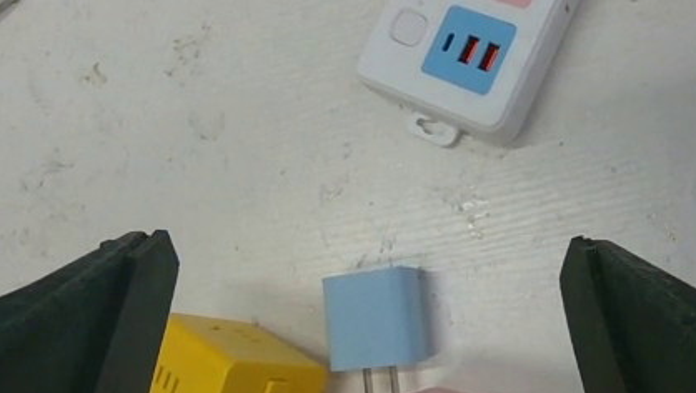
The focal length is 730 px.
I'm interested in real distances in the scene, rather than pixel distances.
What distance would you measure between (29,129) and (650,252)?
369mm

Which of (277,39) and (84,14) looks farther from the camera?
(84,14)

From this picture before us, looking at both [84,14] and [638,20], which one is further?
[84,14]

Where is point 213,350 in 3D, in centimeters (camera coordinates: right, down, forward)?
(-5.5, 6.3, 30.3)

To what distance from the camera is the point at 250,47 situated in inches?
15.74

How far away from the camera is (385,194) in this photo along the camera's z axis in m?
0.354

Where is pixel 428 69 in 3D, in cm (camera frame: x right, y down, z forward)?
(3.7, -5.7, 32.1)

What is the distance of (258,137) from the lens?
389 mm

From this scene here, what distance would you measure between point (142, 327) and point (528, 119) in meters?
0.237

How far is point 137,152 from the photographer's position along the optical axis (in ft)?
1.381

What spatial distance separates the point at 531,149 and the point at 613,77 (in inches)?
1.90

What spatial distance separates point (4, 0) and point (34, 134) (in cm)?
9.9

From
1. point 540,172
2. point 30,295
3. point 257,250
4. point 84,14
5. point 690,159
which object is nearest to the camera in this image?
point 30,295

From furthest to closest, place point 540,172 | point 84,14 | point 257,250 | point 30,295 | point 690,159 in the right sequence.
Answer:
1. point 84,14
2. point 257,250
3. point 540,172
4. point 690,159
5. point 30,295

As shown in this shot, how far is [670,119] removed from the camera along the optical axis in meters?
0.305

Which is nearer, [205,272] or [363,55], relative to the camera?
[363,55]

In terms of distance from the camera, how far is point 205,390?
29.8cm

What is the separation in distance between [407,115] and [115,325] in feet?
0.820

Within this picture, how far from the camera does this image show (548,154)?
32.4 cm

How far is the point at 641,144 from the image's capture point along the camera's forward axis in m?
0.308

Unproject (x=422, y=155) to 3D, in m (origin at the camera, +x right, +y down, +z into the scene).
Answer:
(0.036, -0.020, 0.349)

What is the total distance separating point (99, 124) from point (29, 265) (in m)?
0.094

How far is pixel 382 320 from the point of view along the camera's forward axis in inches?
12.49
